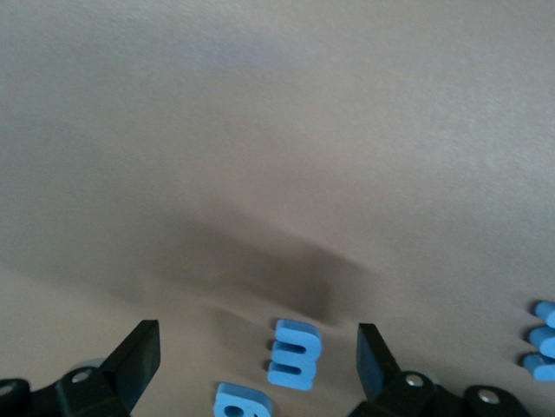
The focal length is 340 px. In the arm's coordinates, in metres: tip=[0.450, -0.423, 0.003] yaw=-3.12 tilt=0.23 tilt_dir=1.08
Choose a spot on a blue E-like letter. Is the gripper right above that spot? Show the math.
Blue E-like letter: pixel (295, 353)
Where the gripper would land: (263, 324)
Gap right in the image: about 0.018 m
Gap up in the image: about -0.011 m
Image right, in the arm's axes = (cos(yaw), sin(yaw)) = (cos(-3.12), sin(-3.12)) = (-1.000, -0.022)
Image up, in the arm's axes = (-sin(yaw), cos(yaw)) = (0.022, -1.000)
Move = gap right * image right + gap up * image up = 0.018 * (-1.000, -0.022) + (-0.011) * (0.022, -1.000) = (-0.018, 0.011) m
Goal = tip + move = (0.450, -0.423) + (-0.018, 0.011) = (0.432, -0.412) m
Length of the move = sqrt((-0.018)^2 + 0.011^2) = 0.021 m
Lined up (within 0.02 m)? 0.021 >= 0.02, so no
